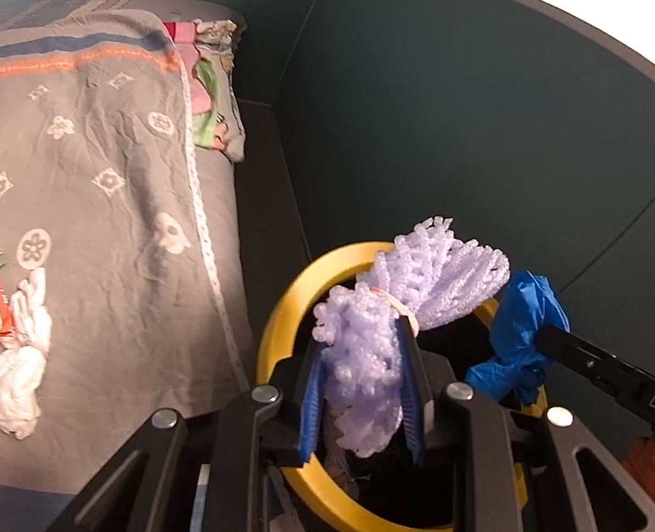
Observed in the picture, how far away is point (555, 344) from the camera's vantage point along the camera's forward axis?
15.5cm

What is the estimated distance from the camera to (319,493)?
0.150 metres

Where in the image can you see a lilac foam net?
[387, 313]

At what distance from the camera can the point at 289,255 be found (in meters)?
0.990

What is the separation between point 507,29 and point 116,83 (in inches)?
24.15

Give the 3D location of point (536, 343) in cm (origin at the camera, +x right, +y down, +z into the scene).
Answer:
(12.2, 4.8, 16.5)

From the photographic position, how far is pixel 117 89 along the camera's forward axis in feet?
1.165

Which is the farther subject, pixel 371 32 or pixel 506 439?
pixel 371 32

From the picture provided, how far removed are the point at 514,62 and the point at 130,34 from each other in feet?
2.355

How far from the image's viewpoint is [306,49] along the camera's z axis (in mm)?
1177

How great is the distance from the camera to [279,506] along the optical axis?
0.652ft

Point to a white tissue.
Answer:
(14, 367)

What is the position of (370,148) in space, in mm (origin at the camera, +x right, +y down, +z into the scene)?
(98, -276, 744)

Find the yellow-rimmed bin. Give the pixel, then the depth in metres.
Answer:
(274, 340), 0.206 metres

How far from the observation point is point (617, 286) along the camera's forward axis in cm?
27.0

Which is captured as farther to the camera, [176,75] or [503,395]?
[176,75]

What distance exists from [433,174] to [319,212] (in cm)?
47.9

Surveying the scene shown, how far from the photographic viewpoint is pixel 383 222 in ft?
2.287

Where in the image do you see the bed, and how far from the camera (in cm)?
(90,140), 31.7 cm

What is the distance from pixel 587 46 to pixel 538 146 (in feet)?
0.561

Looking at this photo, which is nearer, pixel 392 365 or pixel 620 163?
pixel 392 365
